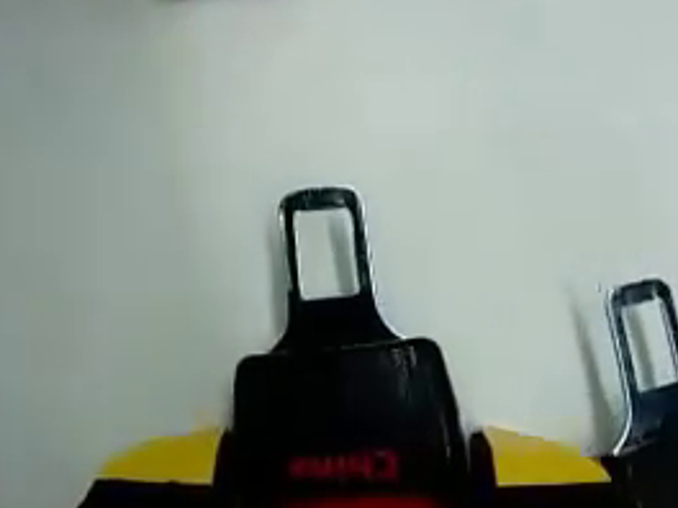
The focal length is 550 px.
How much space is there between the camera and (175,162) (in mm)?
157

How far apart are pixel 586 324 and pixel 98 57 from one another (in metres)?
0.18

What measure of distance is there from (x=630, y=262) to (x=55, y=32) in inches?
8.60

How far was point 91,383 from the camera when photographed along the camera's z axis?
13.4cm

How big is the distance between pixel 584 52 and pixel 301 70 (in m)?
0.10

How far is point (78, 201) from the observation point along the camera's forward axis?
0.500 feet

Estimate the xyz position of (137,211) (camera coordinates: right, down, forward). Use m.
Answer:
(-0.059, -0.012, 0.152)

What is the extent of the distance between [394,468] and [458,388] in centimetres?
3.6

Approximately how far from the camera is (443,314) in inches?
5.65

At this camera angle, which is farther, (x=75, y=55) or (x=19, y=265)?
(x=75, y=55)

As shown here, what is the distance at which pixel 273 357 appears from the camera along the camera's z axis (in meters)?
0.12

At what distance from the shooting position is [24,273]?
0.472 ft

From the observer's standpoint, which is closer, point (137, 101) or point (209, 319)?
point (209, 319)

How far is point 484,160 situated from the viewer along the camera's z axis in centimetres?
16.0

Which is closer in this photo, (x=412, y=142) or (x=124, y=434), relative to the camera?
(x=124, y=434)

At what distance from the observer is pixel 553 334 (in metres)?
0.14

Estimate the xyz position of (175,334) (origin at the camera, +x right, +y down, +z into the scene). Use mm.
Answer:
(-43, 22, 140)

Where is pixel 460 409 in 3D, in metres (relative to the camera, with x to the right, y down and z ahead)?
(0.031, 0.041, 0.135)

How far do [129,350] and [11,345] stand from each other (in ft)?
0.13

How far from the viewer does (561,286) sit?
0.15 meters

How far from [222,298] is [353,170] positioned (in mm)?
53
